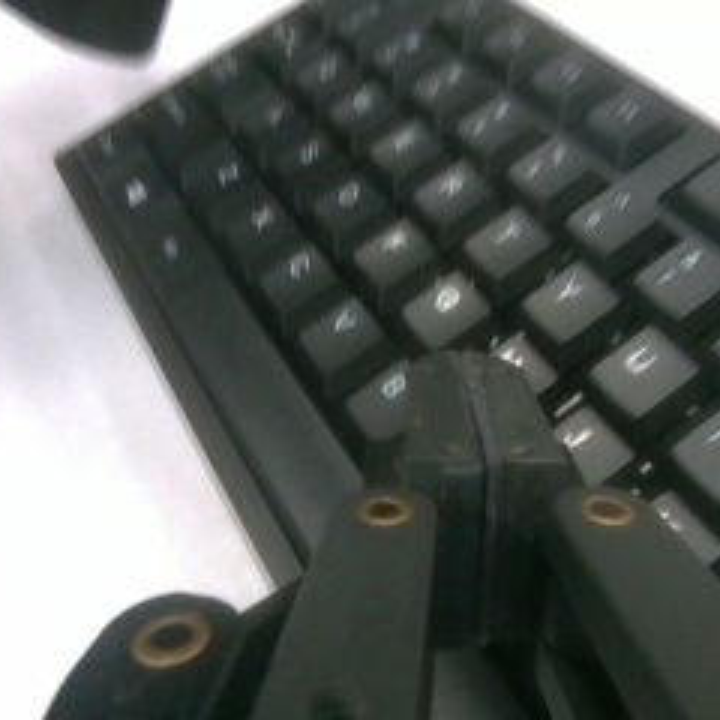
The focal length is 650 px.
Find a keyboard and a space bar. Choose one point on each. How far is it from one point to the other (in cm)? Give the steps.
Keyboard: at (403, 187), depth: about 14.8 cm
Space bar: at (289, 448), depth: about 12.3 cm
Difference in the image plane: about 6.0 cm
Depth difference = 14.8 - 12.3 = 2.5 cm
Straight-line distance = sqrt(difference in the image plane^2 + depth difference^2) = sqrt(6.0^2 + 2.5^2) = 6.5 cm
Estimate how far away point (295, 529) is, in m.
0.113
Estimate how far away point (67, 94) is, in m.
0.223
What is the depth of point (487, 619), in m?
0.078
